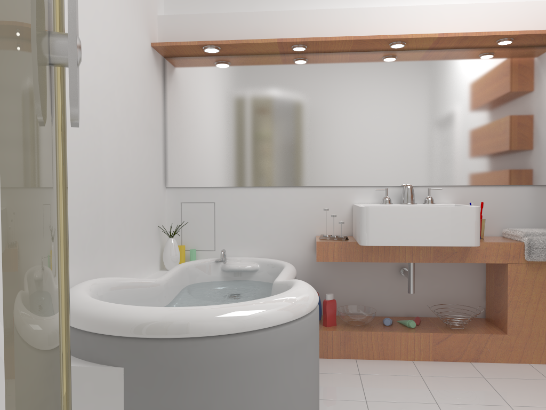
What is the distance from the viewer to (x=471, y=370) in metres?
2.66

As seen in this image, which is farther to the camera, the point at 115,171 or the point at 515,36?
the point at 515,36

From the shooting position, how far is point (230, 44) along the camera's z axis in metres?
2.94

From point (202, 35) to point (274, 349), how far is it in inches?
89.0

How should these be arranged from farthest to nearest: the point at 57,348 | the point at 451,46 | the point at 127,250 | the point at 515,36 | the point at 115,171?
the point at 451,46 → the point at 515,36 → the point at 127,250 → the point at 115,171 → the point at 57,348

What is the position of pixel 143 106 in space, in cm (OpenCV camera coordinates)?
(-78, -59, 284)

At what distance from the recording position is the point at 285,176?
10.5 feet

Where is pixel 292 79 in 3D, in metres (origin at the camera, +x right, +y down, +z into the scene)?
(0.13, -0.84, 3.17)

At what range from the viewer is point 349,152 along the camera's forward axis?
3149mm

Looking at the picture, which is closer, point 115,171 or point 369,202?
point 115,171

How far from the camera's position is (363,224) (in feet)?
8.64

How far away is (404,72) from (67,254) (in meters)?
3.03

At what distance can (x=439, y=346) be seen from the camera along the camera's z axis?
2.80 m

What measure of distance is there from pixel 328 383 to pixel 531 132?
2.04m

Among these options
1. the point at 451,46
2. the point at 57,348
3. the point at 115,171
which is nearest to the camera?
the point at 57,348

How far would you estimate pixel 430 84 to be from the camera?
3.09 m

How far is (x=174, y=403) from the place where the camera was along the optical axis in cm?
141

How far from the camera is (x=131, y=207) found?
2654 mm

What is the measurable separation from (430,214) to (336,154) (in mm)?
816

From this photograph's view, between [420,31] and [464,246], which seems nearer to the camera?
[464,246]

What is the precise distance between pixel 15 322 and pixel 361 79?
10.2ft

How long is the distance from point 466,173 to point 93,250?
2.32 metres

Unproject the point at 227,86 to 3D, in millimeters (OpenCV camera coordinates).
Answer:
(-309, -804, 3206)
